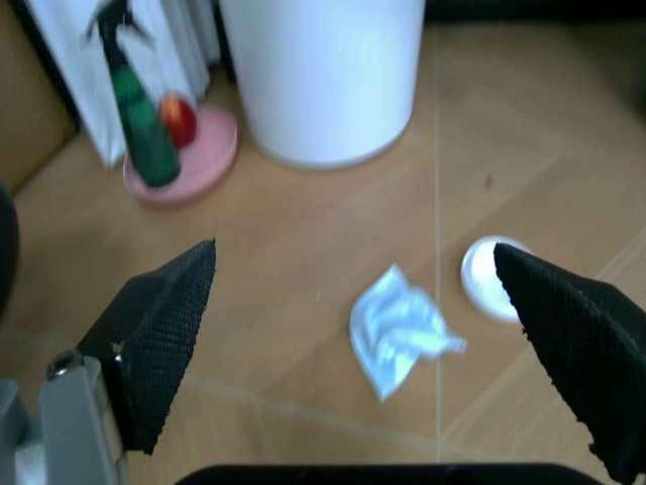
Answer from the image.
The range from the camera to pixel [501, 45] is 33 in.
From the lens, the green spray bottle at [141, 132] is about 22 in away.
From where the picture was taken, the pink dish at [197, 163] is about 26 in away.
